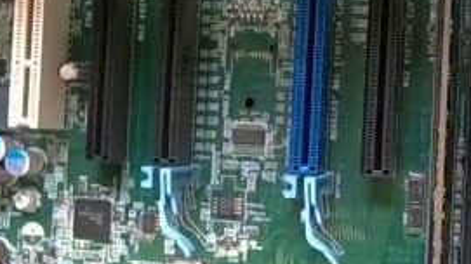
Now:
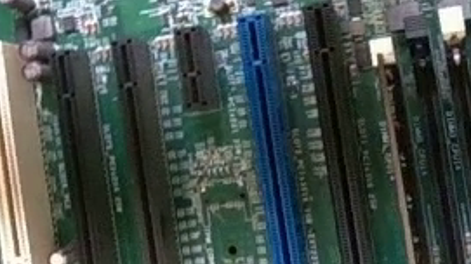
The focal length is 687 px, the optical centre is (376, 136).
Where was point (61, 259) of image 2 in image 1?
[72, 72]
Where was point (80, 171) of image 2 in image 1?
out of view
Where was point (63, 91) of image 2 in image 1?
out of view
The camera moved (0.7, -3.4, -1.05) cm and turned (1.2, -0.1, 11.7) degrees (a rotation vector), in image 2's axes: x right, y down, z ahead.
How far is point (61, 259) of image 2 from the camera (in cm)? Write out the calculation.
In image 1: (72, 72)
Lens distortion: small
Without the rotation = (72, 72) rotated by (-1.2, 0.1, -11.7) degrees = (68, 149)
Disparity in y = 149 − 259 = -110 px
Pixels from centre = 149 − 136 = 13 px
Depth = (focal length × move down − pixels from centre × move ahead) ÷ disparity = (687 × (-3.4) − 13 × (-1.05)) ÷ (-110) = (-2335.8 − (-13.65)) ÷ (-110) = -2322.15 ÷ (-110) = 21.1 cm
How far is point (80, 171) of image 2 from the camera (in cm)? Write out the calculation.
In image 1: out of view, so can't triangulate
Depth by eye ≈ 21.0 cm
